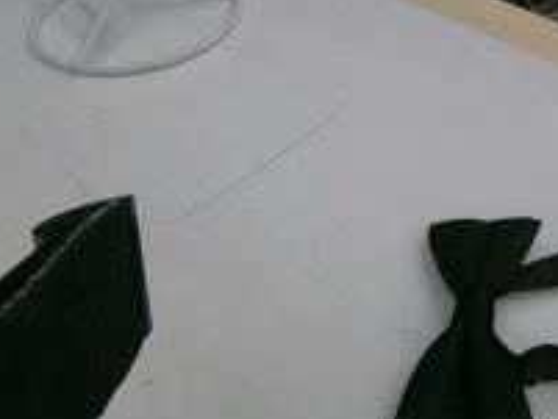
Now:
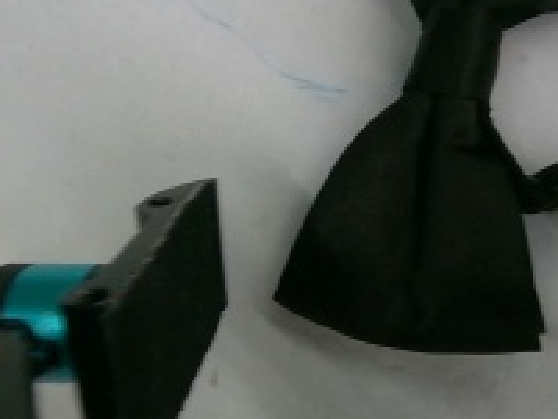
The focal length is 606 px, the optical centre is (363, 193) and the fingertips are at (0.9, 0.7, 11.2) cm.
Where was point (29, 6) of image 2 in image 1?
[254, 296]
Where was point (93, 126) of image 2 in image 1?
[285, 351]
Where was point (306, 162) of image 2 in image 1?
[401, 365]
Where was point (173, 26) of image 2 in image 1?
[328, 304]
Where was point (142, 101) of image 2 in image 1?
[312, 338]
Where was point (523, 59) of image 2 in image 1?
[507, 315]
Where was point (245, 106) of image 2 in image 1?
[367, 340]
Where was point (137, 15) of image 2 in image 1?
[310, 299]
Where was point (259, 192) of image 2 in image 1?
[376, 382]
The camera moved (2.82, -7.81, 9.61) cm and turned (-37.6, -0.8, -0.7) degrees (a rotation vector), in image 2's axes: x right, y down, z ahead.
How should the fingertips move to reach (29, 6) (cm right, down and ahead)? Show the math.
In image 1: (254, 296)
Lens distortion: small
Corrected for the turn = (254, 296) rotated by (37.6, 0.8, 0.7) degrees = (252, -130)
Parallax in x = 252 − 29 = 223 px
Pixels from centre = 252 − 363 = -111 px
Depth = (focal length × move right − pixels from centre × move ahead) ÷ parallax = (606 × 2.82 − (-111) × 9.61) ÷ 223 = (1708.92 − (-1066.71)) ÷ 223 = 2775.63 ÷ 223 = 12.4 cm
Right of the camera = (x − centre x) × depth ÷ focal length = (29 − 363) × 12.4 ÷ 606 = -6.8 cm
Down from the camera = (y − centre y) × depth ÷ focal length = (6 − 193) × 12.4 ÷ 606 = -3.8 cm
From the fingertips = (right, down, depth) − fingertips = (-6.8, -3.8, 12.4) − (0.9, 0.7, 11.2) = (-7.7, -4.5, 1.2) cm
Would closing now pinch that exact spot? no
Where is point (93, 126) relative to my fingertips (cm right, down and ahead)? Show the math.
In image 1: (285, 351)
Lens distortion: small
Corrected for the turn = (285, 351) rotated by (37.6, 0.8, 0.7) degrees = (291, -65)
Parallax in x = 291 − 93 = 198 px
Pixels from centre = 291 − 363 = -72 px
Depth = (focal length × move right − pixels from centre × move ahead) ÷ parallax = (606 × 2.82 − (-72) × 9.61) ÷ 198 = (1708.92 − (-691.92)) ÷ 198 = 2400.84 ÷ 198 = 12.1 cm
Right of the camera = (x − centre x) × depth ÷ focal length = (93 − 363) × 12.1 ÷ 606 = -5.4 cm
Down from the camera = (y − centre y) × depth ÷ focal length = (126 − 193) × 12.1 ÷ 606 = -1.3 cm
From the fingertips = (right, down, depth) − fingertips = (-5.4, -1.3, 12.1) − (0.9, 0.7, 11.2) = (-6.3, -2.0, 0.9) cm
Would closing now pinch that exact spot? no
